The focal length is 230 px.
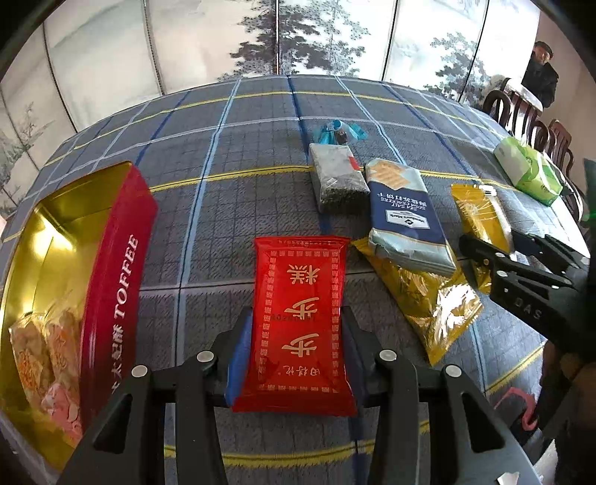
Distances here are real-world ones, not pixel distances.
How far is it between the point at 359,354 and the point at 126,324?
13.7 cm

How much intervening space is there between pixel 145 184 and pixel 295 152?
146 millimetres

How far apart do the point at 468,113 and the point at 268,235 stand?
61.1 centimetres

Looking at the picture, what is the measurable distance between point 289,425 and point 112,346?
11.0cm

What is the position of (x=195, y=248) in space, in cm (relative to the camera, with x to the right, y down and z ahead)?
(-7.4, -0.4, 15.6)

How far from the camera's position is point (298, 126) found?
24.6 cm

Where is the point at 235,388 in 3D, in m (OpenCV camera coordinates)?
(-0.022, 0.048, 0.070)

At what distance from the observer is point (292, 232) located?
0.165 metres

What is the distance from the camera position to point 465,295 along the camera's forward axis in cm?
12.9

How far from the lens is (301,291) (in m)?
0.118

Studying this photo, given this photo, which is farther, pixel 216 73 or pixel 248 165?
pixel 216 73

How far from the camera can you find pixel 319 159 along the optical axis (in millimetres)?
170

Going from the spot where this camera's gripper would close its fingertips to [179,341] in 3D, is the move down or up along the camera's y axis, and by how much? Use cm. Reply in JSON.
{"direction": "down", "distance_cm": 1.9}

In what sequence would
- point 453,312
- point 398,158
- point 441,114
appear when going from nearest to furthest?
point 453,312, point 398,158, point 441,114

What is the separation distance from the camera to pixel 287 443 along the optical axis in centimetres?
9.4

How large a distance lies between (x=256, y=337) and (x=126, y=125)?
0.442 metres

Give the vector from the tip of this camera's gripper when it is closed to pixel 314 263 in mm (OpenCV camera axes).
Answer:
(10, -29, -4)

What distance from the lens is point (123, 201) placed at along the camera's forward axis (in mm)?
122

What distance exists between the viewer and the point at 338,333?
102 mm

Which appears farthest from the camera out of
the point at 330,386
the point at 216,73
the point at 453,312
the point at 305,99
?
the point at 216,73

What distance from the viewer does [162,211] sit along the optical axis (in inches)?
6.88

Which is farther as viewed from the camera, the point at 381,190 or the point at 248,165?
the point at 248,165

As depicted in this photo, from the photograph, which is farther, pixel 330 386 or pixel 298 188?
pixel 298 188

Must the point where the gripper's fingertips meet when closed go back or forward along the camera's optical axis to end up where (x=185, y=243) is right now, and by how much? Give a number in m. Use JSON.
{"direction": "forward", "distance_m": 0.028}

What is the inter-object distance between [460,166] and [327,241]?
0.245 m

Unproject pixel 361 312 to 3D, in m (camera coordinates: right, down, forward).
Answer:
(0.040, 0.036, 0.135)

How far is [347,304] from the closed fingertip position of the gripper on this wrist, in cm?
3.3
